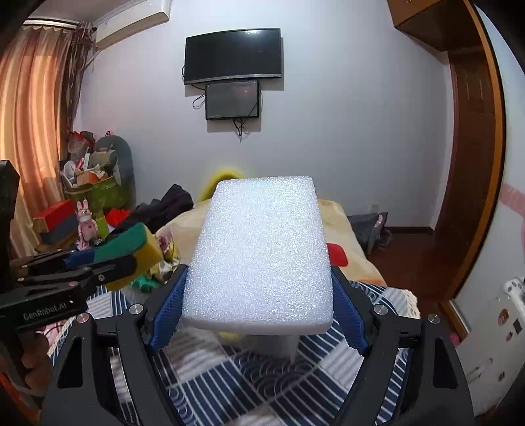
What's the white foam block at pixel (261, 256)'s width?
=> 7.7 centimetres
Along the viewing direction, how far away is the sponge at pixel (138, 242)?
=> 15.1 centimetres
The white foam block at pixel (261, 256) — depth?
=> 10.7 centimetres
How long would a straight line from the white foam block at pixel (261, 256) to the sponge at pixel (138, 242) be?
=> 11.2 centimetres
